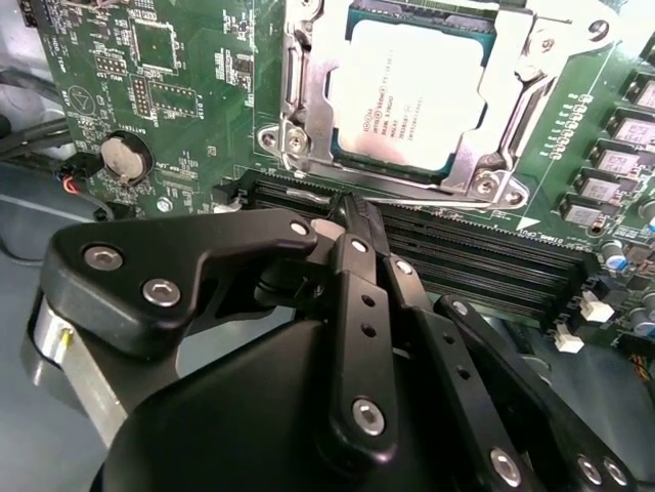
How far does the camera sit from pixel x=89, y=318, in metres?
0.070 m

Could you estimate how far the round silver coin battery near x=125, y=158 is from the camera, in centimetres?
17.7 cm

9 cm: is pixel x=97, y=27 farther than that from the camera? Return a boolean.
true

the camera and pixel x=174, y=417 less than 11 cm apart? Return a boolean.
true

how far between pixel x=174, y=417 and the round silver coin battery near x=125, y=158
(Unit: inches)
5.9 in

